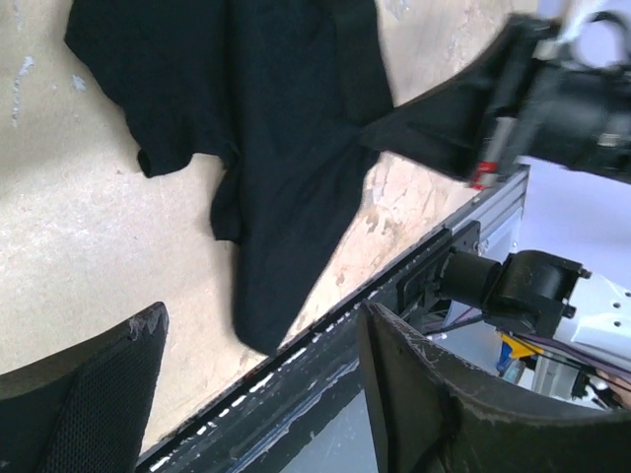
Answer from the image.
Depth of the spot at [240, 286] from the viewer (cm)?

29.2 cm

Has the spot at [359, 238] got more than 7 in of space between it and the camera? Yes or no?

yes

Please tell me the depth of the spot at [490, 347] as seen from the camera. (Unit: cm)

83.7 cm

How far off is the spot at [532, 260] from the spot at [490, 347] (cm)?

42.8 cm

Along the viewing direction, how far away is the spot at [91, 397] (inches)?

3.4 in

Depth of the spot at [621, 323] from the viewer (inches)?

16.2 in

